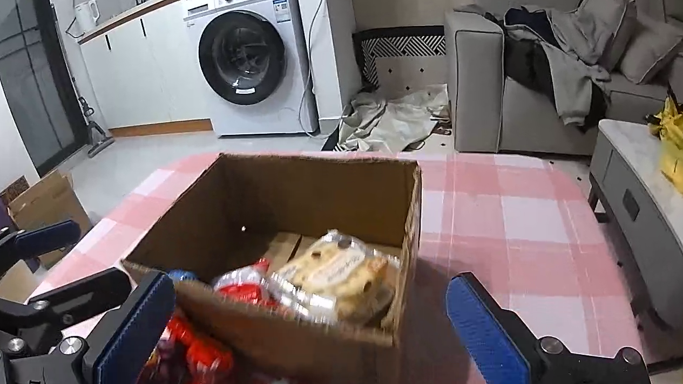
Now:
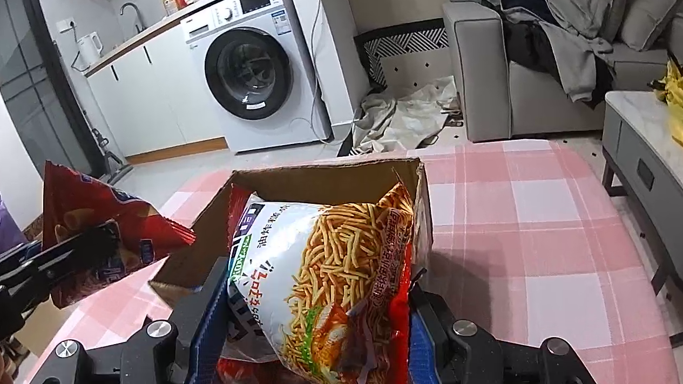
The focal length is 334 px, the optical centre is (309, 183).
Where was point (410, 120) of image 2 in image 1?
[399, 123]
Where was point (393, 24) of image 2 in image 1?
[393, 26]
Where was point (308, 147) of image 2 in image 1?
[293, 138]
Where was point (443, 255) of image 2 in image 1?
[427, 263]
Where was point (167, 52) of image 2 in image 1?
[163, 27]
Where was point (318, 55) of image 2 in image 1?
[315, 48]
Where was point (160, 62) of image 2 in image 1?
[155, 36]
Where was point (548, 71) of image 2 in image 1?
[544, 91]
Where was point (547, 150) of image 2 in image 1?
[540, 169]
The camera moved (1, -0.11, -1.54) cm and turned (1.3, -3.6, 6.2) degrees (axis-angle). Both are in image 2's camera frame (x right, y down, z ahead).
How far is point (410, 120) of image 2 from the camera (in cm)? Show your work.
Match in image 1: (399, 123)
Lens distortion: small
Corrected for the turn = (399, 123) rotated by (-1.3, 3.6, -6.2) degrees = (415, 119)
Shift in x = 415 - 410 = 5 px, too small to triangulate
Estimated depth ≈ 186.4 cm
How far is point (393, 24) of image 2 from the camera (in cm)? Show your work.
Match in image 1: (393, 26)
Lens distortion: too large to triangulate
Estimated depth ≈ 199.4 cm
